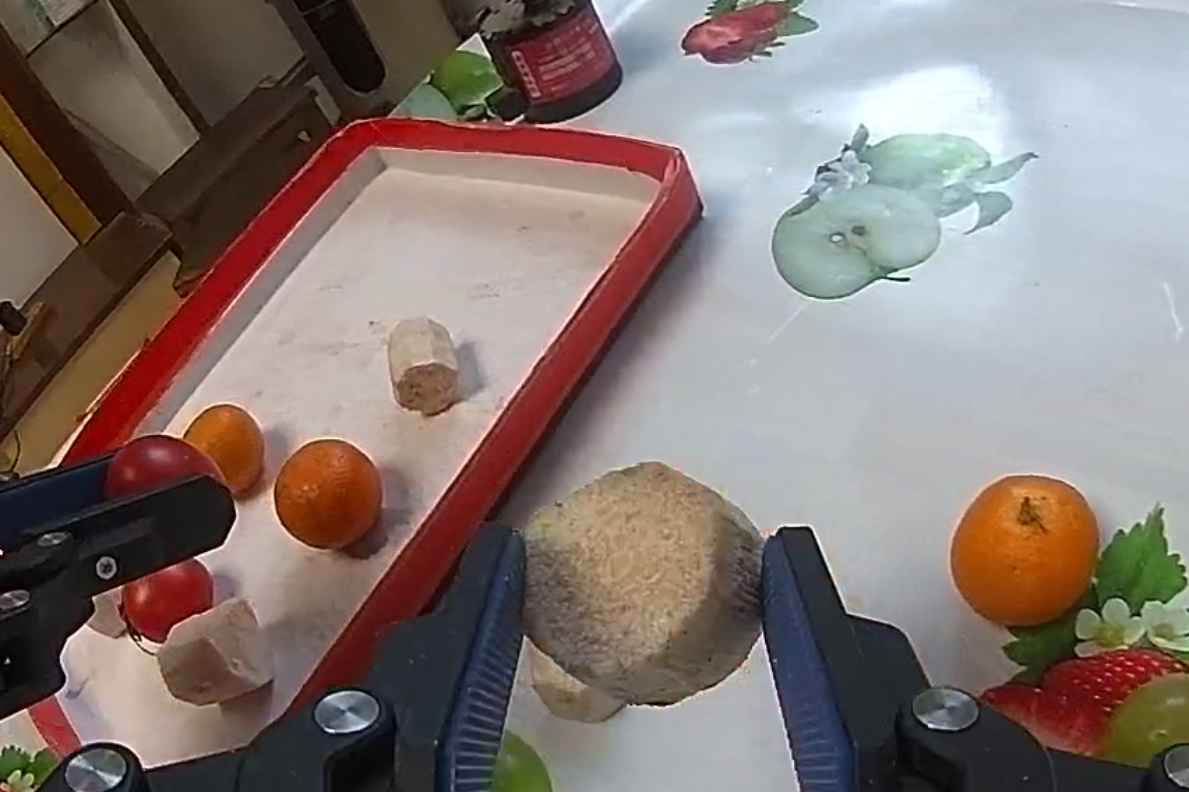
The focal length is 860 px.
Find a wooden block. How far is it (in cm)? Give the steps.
Location: (424, 366)
Opposite edges: (418, 317), (428, 414)
Size in the image = √((428 − 418)² + (414 − 317)²) = 98 px
True size ≈ 3.4 cm
Depth = focal length × true size / size in the image = 860 × 3.4 / 98 = 29.8 cm
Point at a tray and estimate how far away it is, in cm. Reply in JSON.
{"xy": [526, 240], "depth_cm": 34.6}
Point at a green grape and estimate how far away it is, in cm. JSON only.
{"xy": [1170, 711], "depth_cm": 13.6}
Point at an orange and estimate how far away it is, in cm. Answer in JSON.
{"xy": [1022, 548], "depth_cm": 16.7}
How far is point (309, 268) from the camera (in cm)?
39.2
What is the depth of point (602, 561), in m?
0.12
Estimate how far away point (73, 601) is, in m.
0.14
